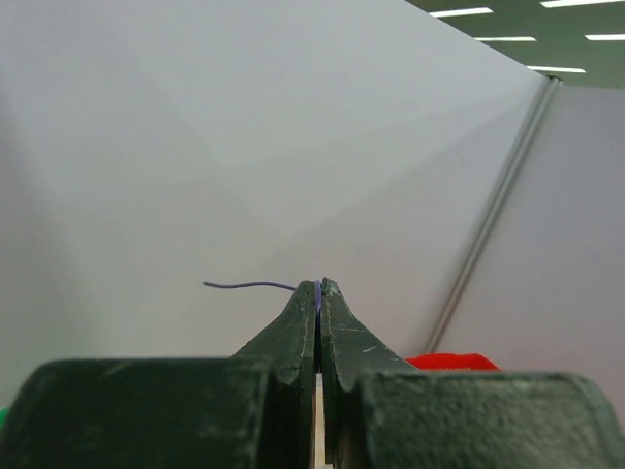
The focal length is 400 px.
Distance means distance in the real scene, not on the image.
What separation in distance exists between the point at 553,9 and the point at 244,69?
3231mm

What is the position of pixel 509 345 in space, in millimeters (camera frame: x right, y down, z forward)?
(506, 285, 1019)

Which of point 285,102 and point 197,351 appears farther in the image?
point 197,351

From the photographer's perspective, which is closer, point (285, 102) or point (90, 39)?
point (90, 39)

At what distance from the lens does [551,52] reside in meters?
3.28

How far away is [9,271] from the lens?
2.279 feet

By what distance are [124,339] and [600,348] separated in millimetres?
1000

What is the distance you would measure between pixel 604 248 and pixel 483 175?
33.1cm

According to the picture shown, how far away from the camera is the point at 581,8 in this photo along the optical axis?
282.6cm

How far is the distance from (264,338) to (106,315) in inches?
32.26

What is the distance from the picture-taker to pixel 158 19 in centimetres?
64.0

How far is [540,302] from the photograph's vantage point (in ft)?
3.17

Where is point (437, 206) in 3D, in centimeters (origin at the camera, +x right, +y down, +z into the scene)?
(32.4, -7.4, 104.0)

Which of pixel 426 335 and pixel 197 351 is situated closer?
pixel 197 351

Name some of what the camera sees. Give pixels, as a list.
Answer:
- purple cable [247,284]

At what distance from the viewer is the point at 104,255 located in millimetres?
749

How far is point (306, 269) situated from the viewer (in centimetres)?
94.7

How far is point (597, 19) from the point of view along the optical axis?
110.98 inches
